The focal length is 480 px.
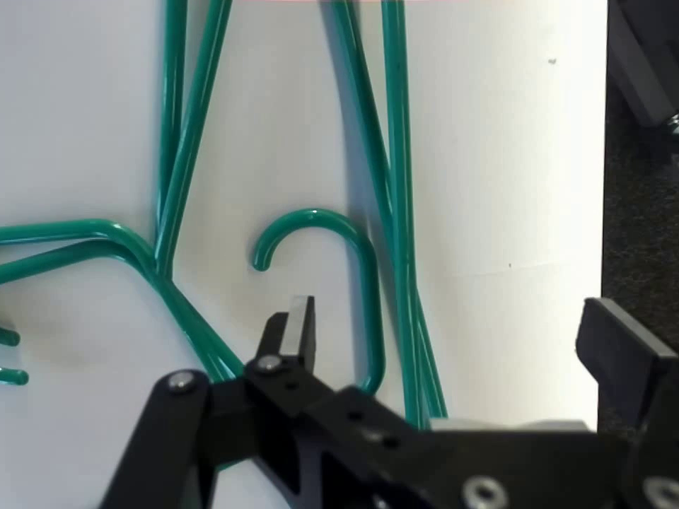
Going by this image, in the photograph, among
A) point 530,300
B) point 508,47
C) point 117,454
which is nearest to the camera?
point 508,47

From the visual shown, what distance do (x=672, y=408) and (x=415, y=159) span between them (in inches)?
6.26

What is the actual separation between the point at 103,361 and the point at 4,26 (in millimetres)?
164

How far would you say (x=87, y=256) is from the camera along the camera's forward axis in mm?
237

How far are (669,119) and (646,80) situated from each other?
8.2 centimetres

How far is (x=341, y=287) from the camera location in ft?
0.81

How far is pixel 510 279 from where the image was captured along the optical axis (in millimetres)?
243

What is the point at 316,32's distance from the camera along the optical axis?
0.21 meters

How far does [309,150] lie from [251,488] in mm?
197

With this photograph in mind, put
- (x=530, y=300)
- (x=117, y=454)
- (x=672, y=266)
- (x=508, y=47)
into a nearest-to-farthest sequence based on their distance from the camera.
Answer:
1. (x=508, y=47)
2. (x=530, y=300)
3. (x=117, y=454)
4. (x=672, y=266)

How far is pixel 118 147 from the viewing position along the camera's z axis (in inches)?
8.97

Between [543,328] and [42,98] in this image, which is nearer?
[42,98]

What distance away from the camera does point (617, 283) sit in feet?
3.41

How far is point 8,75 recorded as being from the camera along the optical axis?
22.0cm

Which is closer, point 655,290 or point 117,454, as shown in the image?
point 117,454

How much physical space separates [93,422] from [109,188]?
13.1cm

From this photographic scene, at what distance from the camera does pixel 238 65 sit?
0.712 ft

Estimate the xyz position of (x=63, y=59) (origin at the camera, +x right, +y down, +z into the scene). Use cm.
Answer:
(-12.3, -8.7, 21.8)

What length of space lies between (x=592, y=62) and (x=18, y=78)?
0.26m

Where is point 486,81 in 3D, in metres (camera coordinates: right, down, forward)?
(0.067, -0.078, 0.218)

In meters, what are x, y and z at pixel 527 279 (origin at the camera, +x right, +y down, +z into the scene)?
(0.095, 0.013, 0.243)

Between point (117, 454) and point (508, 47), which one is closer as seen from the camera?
point (508, 47)

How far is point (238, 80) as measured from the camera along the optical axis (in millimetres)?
219
